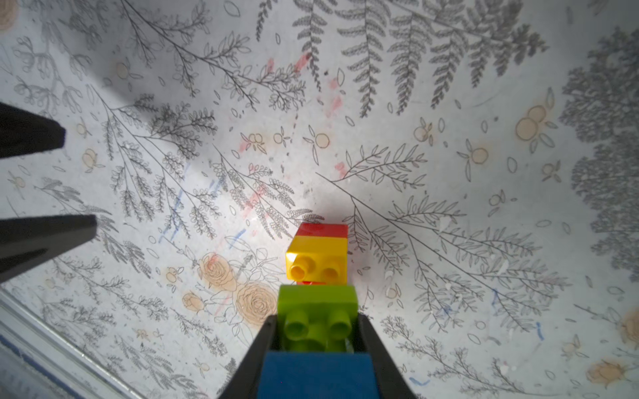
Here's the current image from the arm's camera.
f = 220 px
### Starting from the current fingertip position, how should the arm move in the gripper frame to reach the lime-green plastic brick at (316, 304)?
left by 0.1 centimeters / up by 1.5 centimeters / back by 0.2 centimeters

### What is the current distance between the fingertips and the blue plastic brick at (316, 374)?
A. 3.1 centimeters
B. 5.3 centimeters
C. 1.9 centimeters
A.

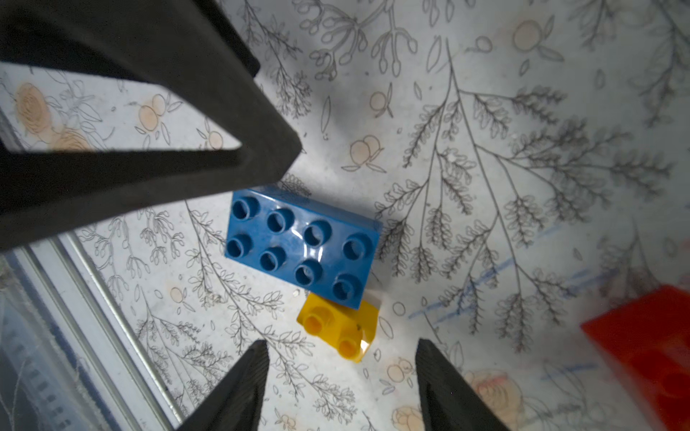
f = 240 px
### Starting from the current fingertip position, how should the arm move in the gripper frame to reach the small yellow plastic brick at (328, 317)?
left by 0.6 centimeters / up by 0.7 centimeters / forward by 1.0 centimeters

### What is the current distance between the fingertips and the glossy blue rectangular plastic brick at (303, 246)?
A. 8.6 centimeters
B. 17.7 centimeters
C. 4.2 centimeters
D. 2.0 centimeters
C.

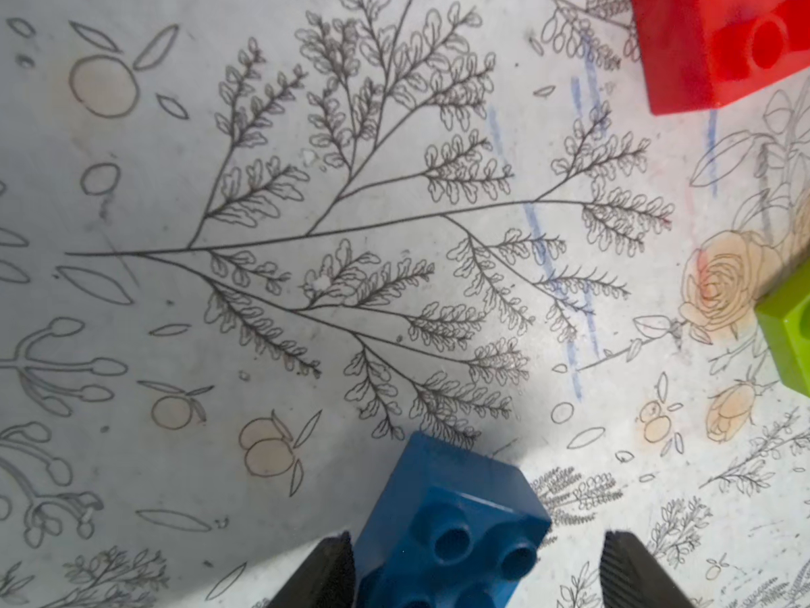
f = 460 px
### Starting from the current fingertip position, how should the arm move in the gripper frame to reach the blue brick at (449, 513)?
left by 0.4 centimeters / up by 1.3 centimeters / back by 0.1 centimeters

